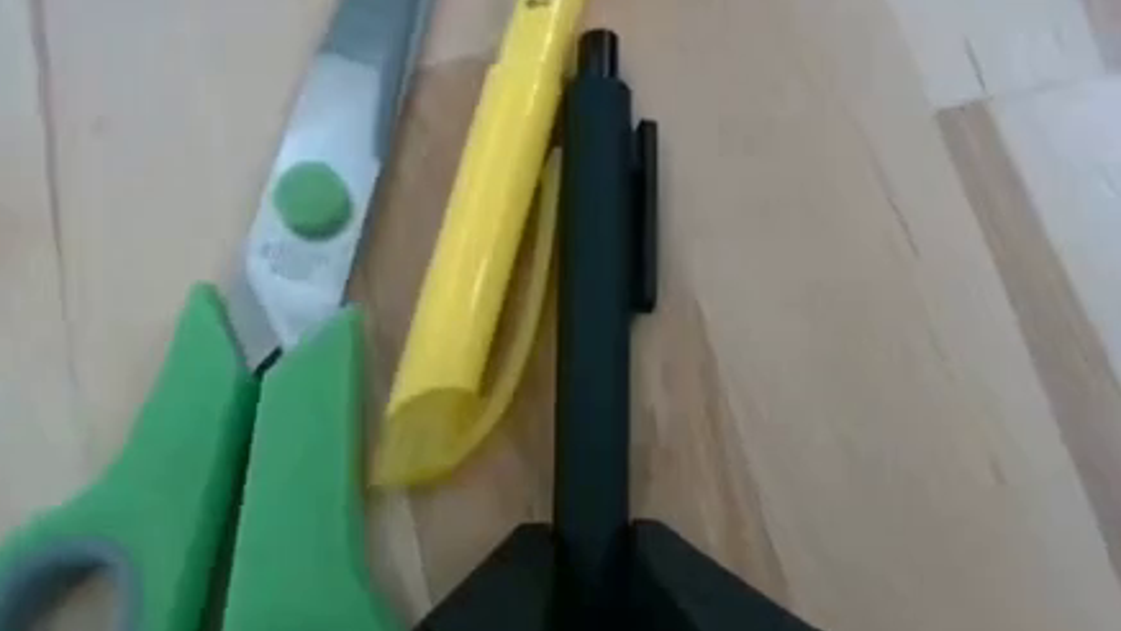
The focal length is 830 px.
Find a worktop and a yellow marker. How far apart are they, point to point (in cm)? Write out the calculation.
Worktop: at (924, 337), depth ≈ 10.3 cm
Yellow marker: at (493, 209), depth ≈ 10.5 cm
Difference across the image ≈ 5.6 cm
Depth difference = 10.5 - 10.3 = 0.2 cm
Distance = √(difference across the image² + depth difference²) = √(5.6² + 0.2²) = 5.6 cm
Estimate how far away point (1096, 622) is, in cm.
9.9
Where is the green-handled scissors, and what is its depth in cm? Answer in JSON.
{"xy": [219, 475], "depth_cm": 9.7}
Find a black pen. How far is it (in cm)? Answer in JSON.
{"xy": [591, 314], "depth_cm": 10.4}
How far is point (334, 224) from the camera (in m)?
0.10
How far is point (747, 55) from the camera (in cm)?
10.9
